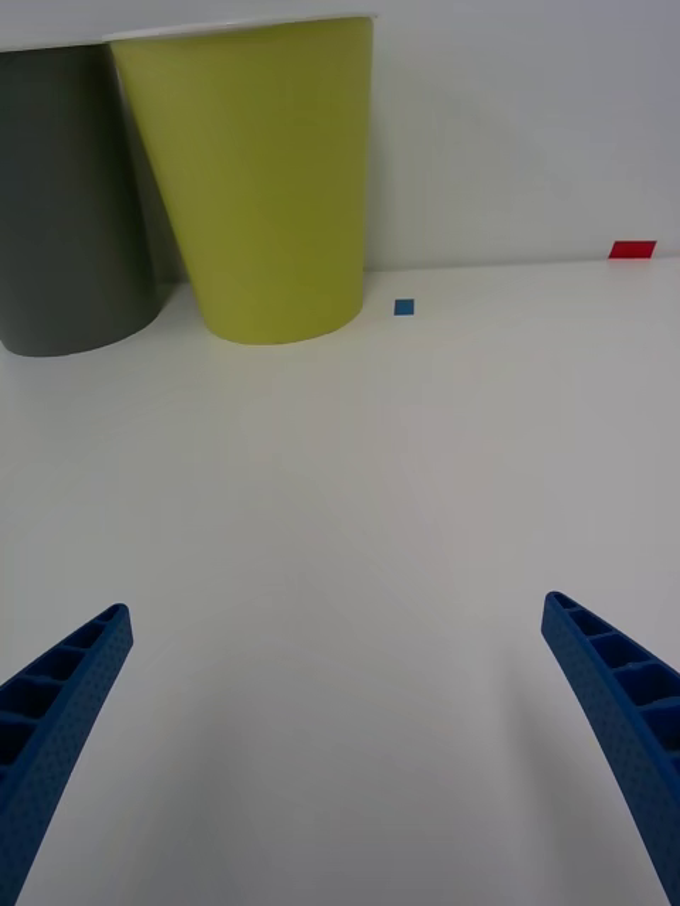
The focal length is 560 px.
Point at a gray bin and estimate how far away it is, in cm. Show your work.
Pixel: (74, 252)
Edges: (62, 49), (81, 350)
Size in the image = √((81 - 62)² + (350 - 49)²) = 302 px
Actual size ≈ 23.0 cm
Depth = focal length × actual size / size in the image = 560 × 23.0 / 302 = 42.6 cm
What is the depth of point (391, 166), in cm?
55.6
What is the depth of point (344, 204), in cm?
44.6
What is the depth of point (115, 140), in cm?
45.9
